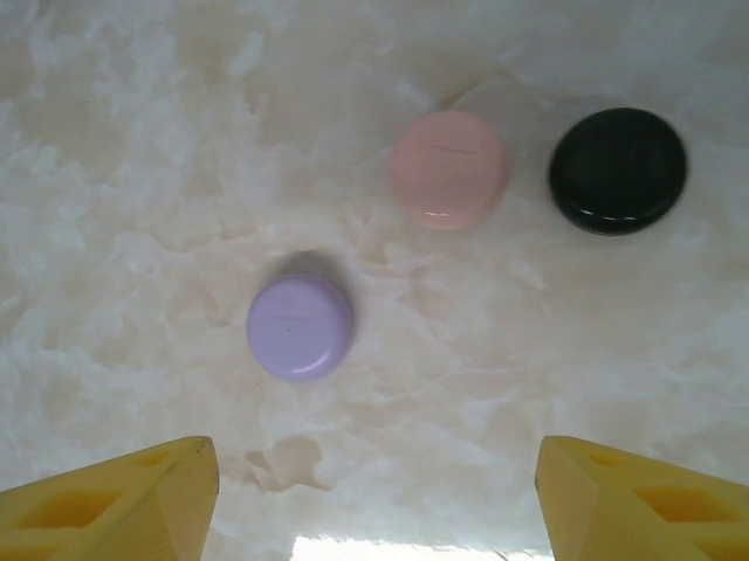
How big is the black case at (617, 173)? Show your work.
Physical size ≈ 4.8 cm
Opposite edges: (617, 108), (617, 234)
Size in the image = 234 - 108 = 126 px
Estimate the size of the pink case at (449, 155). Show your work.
Physical size ≈ 4.8 cm
Opposite edges: (449, 111), (449, 228)
Size in the image = 228 - 111 = 117 px
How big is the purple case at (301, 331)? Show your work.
Physical size ≈ 4.8 cm
Opposite edges: (301, 274), (301, 381)
Size in the image = 381 - 274 = 107 px
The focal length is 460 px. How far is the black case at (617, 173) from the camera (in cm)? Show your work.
Distance = focal length * physical size / size in the image = 460 * 4.8 / 126 = 17.5 cm
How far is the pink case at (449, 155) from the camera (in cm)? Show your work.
Distance = focal length * physical size / size in the image = 460 * 4.8 / 117 = 18.9 cm
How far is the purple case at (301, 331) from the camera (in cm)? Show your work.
Distance = focal length * physical size / size in the image = 460 * 4.8 / 107 = 20.6 cm
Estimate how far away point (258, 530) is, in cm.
22.6
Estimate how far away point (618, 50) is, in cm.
19.0
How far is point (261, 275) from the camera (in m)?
0.227
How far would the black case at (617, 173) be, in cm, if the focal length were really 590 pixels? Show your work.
Distance = focal length * physical size / size in the image = 590 * 4.8 / 126 = 22.5 cm
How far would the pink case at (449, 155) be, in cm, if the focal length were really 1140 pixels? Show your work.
Distance = focal length * physical size / size in the image = 1140 * 4.8 / 117 = 46.8 cm
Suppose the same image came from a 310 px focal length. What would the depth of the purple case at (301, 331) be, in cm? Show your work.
Distance = focal length * physical size / size in the image = 310 * 4.8 / 107 = 13.9 cm
